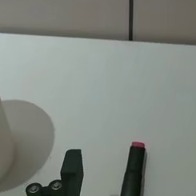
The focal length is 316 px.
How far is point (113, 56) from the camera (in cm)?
35.1
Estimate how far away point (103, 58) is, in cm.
34.9
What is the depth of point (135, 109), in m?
0.30
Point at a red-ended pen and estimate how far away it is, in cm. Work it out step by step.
Pixel: (131, 181)
Edges: (122, 183), (144, 186)
Apparent size = √((144 − 122)² + (186 − 183)²) = 22 px
Real size ≈ 1.7 cm
Depth = focal length × real size / apparent size = 316 × 1.7 / 22 = 24.4 cm
